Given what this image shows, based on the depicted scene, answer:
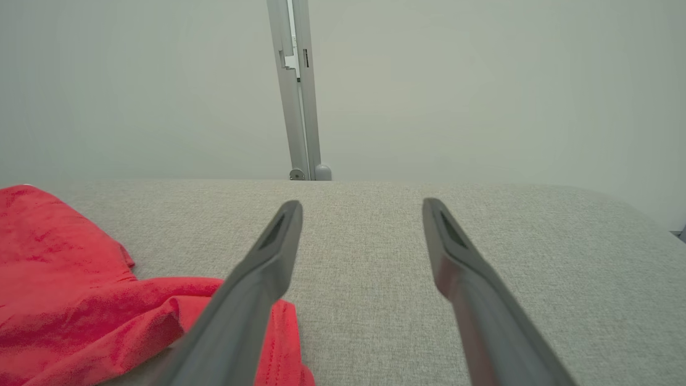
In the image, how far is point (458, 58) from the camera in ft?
1.923

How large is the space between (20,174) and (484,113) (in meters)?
1.237

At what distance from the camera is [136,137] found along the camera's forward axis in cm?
74.5

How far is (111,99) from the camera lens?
701 millimetres

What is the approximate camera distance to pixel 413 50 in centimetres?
58.8

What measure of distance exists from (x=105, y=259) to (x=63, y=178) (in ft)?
2.734

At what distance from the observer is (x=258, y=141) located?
717 millimetres

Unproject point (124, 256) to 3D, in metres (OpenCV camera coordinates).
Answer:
(-0.196, 0.057, 0.276)

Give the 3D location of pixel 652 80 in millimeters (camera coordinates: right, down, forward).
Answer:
(615, -223, 558)

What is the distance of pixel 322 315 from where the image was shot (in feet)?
0.743

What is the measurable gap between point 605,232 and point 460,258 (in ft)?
1.087

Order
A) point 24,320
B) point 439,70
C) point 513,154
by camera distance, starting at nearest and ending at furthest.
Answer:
point 24,320 < point 439,70 < point 513,154

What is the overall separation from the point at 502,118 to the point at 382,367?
0.605 metres

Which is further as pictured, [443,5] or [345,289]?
[443,5]

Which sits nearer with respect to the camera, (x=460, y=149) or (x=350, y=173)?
(x=460, y=149)

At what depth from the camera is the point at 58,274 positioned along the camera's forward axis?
23.6cm

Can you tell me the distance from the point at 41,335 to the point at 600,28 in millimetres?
842

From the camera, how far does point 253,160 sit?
745mm

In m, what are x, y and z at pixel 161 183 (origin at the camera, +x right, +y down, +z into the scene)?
(-0.260, -0.014, 0.441)

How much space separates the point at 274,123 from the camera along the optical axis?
2.264ft

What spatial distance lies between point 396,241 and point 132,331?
0.212m

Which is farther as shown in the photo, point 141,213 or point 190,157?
point 190,157

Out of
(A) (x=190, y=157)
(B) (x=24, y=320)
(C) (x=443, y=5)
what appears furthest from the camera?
(A) (x=190, y=157)
